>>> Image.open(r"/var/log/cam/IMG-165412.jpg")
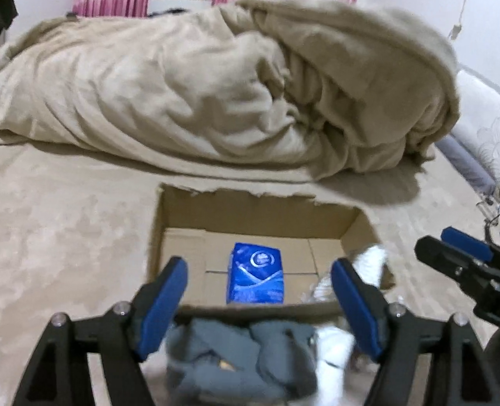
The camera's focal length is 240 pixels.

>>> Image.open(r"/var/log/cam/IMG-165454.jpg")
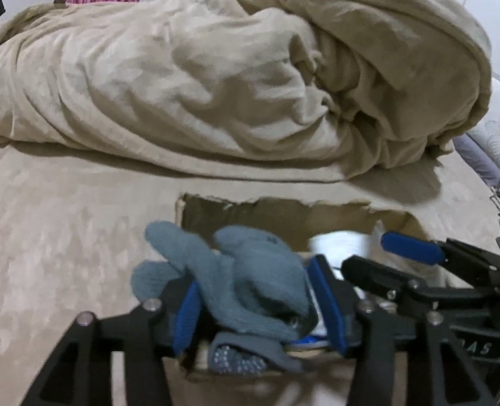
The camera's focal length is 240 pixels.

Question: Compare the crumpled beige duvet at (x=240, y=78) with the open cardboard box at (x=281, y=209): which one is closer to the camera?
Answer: open cardboard box

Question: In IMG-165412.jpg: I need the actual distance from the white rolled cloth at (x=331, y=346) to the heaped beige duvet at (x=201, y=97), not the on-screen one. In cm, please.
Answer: 33.1

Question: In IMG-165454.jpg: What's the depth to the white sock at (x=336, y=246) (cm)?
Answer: 18.9

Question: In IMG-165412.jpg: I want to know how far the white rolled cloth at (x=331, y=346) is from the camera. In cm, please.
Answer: 18.4

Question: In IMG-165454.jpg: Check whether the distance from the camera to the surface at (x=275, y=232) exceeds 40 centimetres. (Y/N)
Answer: N

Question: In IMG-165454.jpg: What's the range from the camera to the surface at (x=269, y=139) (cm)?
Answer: 28.2

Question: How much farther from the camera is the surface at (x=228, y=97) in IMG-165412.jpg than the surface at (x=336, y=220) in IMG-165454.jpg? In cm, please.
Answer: 8.7

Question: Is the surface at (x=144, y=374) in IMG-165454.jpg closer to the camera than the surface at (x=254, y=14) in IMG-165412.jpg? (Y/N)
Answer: Y

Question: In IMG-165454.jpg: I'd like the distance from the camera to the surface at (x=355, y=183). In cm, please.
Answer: 36.5

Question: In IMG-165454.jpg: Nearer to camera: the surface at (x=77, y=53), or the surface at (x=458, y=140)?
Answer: surface at (x=77, y=53)

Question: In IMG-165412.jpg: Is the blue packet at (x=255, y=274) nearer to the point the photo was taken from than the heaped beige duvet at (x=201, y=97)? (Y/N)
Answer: Y

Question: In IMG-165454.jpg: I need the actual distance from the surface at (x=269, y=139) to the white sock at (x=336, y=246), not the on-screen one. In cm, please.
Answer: 15.4

